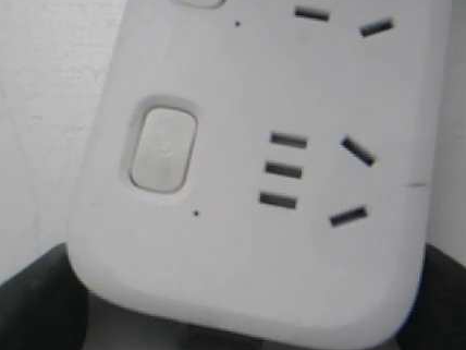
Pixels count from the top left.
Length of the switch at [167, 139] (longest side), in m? 0.015 m
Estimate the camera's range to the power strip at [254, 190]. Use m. 0.093 m
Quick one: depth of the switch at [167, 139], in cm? 9.7 cm
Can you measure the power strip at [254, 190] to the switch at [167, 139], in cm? 1.8 cm
